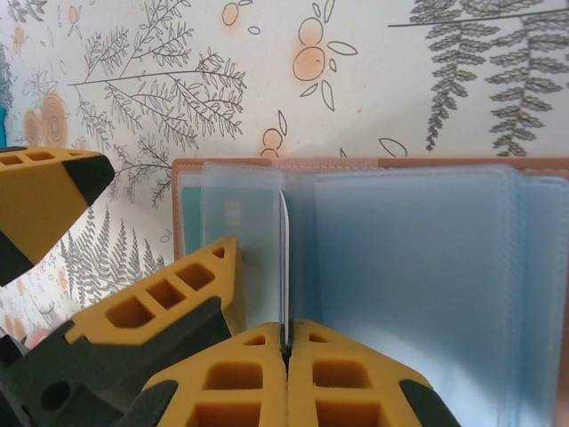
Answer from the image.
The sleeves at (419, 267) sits 10 cm from the camera.
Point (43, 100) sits 25 cm from the camera.
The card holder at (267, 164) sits 14 cm from the camera.
